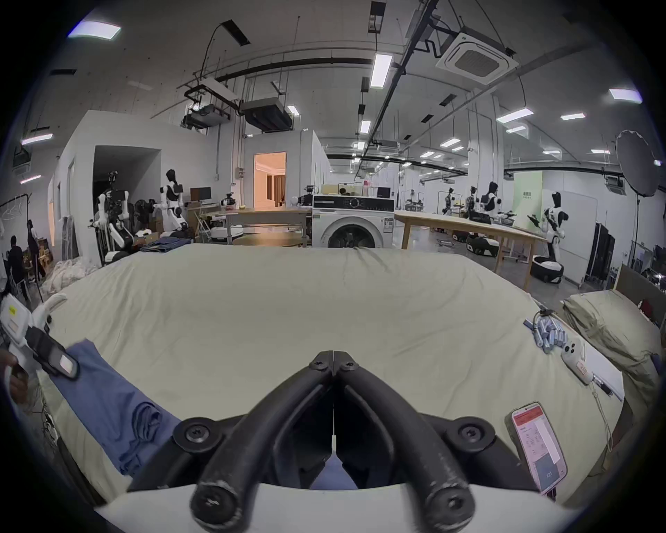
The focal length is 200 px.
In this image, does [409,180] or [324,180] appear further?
[324,180]

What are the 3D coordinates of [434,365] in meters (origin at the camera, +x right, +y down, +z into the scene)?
(0.170, 0.165, 0.274)

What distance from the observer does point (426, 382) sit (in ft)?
0.802

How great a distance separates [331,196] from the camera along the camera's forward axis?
131.1cm

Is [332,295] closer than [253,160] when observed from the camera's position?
Yes

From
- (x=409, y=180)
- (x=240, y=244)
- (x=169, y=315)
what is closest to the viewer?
(x=169, y=315)

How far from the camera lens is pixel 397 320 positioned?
403 mm

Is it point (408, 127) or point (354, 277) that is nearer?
point (354, 277)

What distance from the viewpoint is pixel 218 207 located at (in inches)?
170.43

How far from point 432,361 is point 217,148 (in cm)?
698.7

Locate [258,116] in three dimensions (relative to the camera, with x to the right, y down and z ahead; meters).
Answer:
(-2.008, -4.068, 4.069)

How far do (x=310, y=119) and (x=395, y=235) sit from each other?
8.959 metres

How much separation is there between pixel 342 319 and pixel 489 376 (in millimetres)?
311

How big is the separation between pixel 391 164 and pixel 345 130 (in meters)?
2.696

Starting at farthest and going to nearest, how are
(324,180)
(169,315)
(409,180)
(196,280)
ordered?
(324,180) > (409,180) > (196,280) > (169,315)

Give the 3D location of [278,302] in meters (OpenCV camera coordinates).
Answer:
(-0.133, 0.087, 0.461)

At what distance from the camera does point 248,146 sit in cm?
538.5

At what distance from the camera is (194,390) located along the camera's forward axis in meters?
0.201

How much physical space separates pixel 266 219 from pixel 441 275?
131.1 centimetres

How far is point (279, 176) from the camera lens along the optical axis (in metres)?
6.593

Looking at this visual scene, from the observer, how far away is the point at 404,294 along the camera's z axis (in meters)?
0.512

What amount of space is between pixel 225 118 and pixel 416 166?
7203 mm

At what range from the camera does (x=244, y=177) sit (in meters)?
5.737
